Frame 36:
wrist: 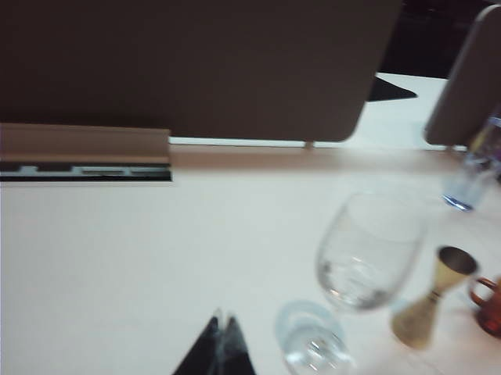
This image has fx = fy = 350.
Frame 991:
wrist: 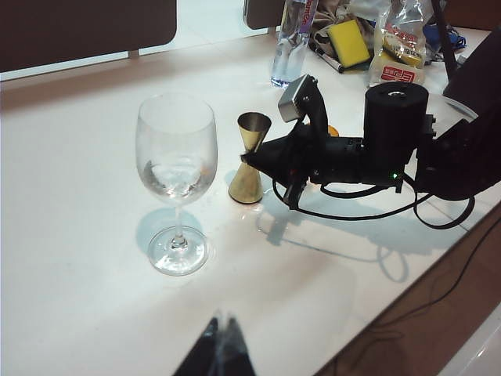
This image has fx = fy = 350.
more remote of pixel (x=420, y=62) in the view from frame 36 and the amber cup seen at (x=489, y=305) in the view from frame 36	Pixel (x=420, y=62) in the view from frame 36.
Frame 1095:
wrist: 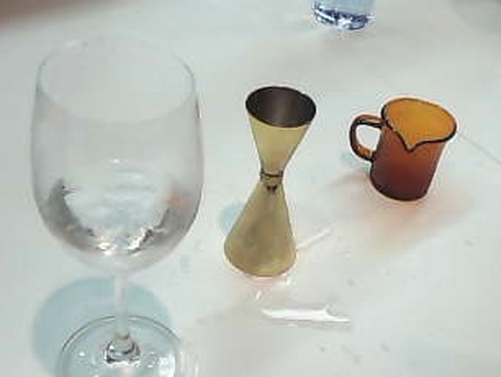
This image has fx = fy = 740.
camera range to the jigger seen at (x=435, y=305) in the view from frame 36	40.0 cm.
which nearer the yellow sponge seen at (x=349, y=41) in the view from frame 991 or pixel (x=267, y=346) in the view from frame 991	Pixel (x=267, y=346) in the view from frame 991.
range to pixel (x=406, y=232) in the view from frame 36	29.4 cm.
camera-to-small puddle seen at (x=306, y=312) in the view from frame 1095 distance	49.0 cm.
